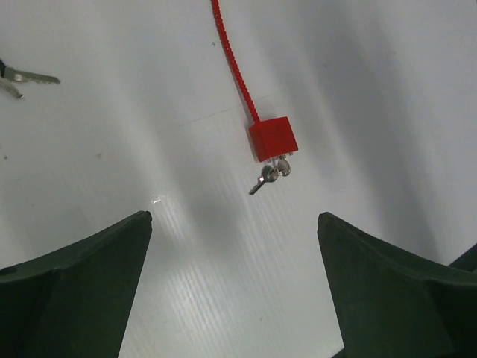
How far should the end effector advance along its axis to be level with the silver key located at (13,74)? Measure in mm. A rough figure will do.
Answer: 94mm.
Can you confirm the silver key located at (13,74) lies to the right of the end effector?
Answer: No
